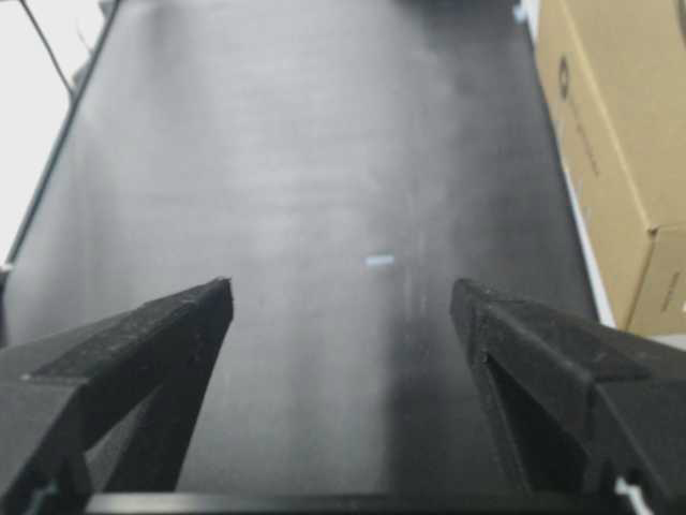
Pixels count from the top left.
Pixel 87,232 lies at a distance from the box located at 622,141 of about 375 millimeters.
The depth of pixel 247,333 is 439 millimeters.
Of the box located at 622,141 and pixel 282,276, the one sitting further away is pixel 282,276.
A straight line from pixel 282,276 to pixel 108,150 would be 212 millimeters long.
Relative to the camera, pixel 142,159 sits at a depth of 559 millimeters.
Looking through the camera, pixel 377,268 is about 456 millimeters away.
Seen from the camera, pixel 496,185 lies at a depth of 486 millimeters.
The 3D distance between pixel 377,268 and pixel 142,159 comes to 227 millimeters.
